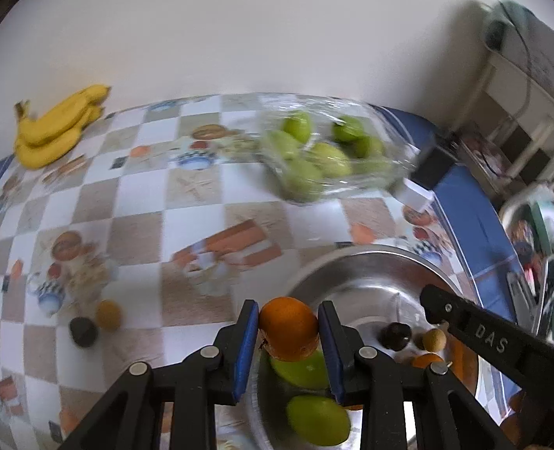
The depth of point (419, 340) is 18.9 centimetres.
Between point (128, 365) and point (403, 343), the lens is nearest to point (128, 365).
Measured in 3D, the distance from point (240, 348) to point (293, 159) is 20.5 centimetres.
A straight line from point (193, 143) to point (128, 365) would be 27.2 centimetres long.
Point (240, 348) lies at roughly 7.6 centimetres from the camera.
